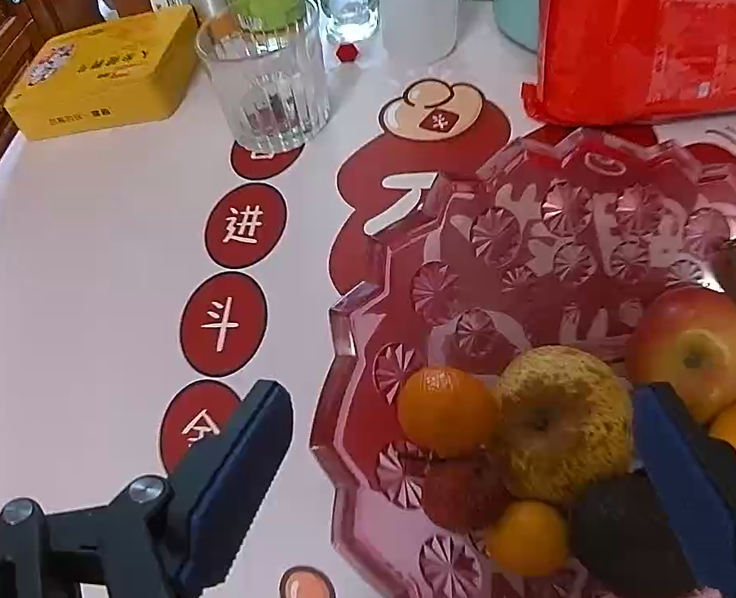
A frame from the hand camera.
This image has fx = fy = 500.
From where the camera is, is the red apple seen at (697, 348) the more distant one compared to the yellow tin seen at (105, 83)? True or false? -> false
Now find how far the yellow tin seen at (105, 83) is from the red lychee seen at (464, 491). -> 383 mm
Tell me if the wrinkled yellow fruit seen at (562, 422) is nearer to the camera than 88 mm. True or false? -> false
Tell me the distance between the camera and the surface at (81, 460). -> 255 mm
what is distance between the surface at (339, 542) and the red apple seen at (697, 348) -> 170 mm
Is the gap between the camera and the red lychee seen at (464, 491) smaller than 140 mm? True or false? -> false
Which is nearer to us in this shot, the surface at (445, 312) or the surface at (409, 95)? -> the surface at (445, 312)
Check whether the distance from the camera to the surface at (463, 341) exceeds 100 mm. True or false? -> true
